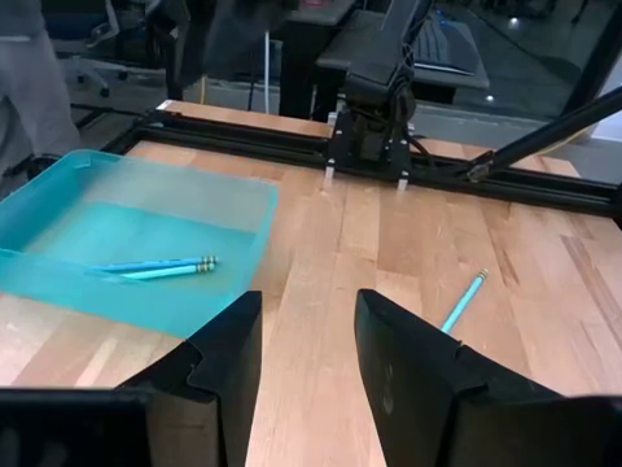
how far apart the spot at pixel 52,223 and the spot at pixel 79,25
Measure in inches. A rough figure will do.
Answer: 136 in
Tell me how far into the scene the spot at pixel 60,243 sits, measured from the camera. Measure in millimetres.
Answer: 444 mm
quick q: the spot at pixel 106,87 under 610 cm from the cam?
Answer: yes
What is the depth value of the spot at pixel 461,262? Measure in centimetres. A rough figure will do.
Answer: 51 cm
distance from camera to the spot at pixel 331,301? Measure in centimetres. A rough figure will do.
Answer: 43 cm
